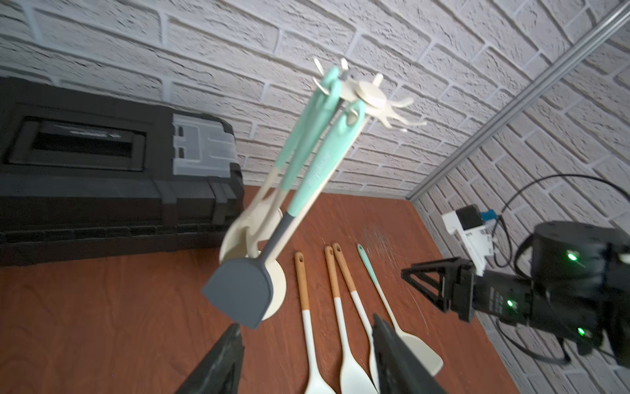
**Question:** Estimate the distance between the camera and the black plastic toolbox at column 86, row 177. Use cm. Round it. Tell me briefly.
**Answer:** Estimated at 27 centimeters.

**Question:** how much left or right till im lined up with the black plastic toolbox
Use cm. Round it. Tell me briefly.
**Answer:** 27 centimeters left, more or less.

